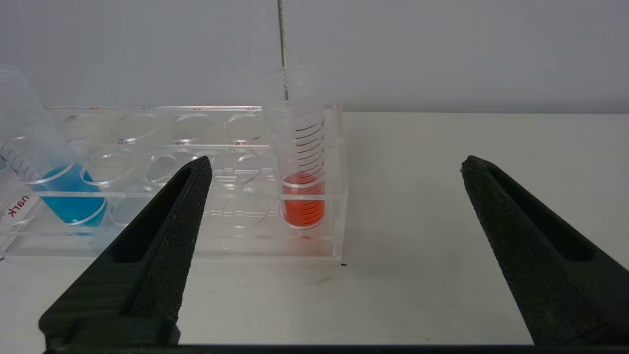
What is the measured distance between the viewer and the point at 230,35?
29.2cm

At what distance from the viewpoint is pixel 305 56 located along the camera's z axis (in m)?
0.31

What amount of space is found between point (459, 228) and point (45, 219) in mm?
350

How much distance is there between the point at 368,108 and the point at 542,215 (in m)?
0.28

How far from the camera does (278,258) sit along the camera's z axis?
0.801ft

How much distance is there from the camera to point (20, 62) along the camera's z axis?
12.27 inches

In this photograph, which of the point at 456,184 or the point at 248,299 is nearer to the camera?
the point at 248,299

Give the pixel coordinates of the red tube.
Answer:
[300,162]

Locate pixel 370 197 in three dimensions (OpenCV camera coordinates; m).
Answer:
(0.052, 0.020, 0.278)

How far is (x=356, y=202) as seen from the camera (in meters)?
0.28

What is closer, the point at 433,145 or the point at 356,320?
the point at 356,320

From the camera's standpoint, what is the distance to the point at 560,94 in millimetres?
338

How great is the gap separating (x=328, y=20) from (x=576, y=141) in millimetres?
275

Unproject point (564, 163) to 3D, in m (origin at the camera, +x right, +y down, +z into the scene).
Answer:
(0.242, -0.011, 0.300)

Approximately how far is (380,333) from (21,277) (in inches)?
10.54

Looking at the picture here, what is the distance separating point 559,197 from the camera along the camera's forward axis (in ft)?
0.91

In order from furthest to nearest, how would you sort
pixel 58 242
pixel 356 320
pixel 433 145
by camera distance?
pixel 433 145 → pixel 58 242 → pixel 356 320

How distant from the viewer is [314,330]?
209mm
